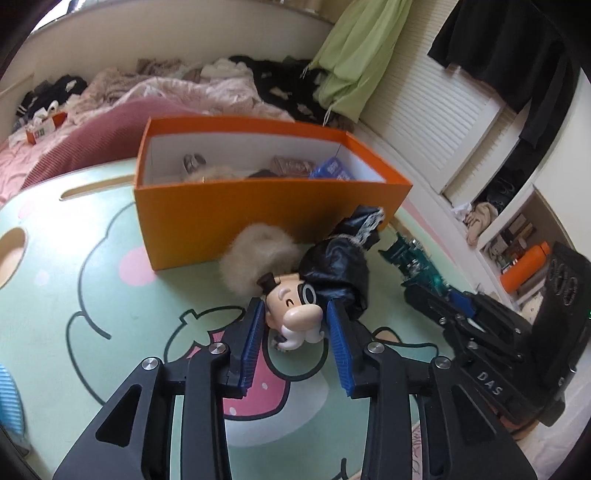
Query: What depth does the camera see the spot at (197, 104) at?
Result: 48.6 centimeters.
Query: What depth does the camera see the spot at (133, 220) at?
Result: 15.5 centimeters.
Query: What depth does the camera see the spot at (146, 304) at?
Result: 11.7 centimeters.
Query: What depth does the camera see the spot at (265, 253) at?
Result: 12.6 centimeters.
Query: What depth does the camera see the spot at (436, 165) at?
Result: 67.5 centimeters.
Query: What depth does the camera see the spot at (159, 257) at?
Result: 12.6 centimeters.
